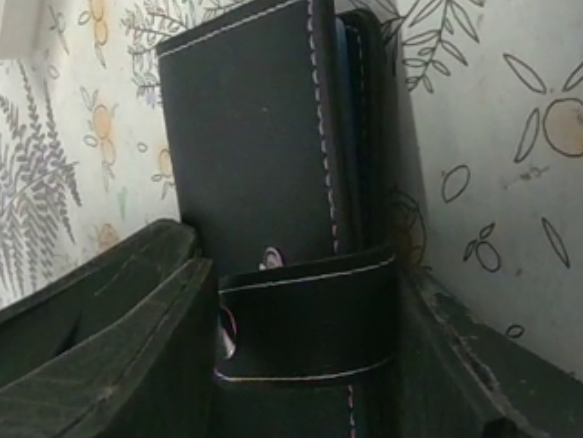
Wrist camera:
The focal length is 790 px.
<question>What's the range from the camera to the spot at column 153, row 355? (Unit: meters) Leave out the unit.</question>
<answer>0.097</answer>
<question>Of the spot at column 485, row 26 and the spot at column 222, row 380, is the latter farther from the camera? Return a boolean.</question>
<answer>true</answer>
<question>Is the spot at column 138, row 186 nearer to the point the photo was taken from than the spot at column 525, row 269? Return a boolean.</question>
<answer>false</answer>
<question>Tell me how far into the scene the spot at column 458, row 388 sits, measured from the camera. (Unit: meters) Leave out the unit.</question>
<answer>0.087</answer>
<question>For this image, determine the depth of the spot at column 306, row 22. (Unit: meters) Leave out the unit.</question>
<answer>0.143</answer>
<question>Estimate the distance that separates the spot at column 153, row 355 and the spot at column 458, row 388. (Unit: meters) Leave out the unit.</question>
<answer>0.037</answer>
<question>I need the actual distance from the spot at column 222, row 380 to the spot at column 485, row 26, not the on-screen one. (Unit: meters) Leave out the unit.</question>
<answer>0.095</answer>
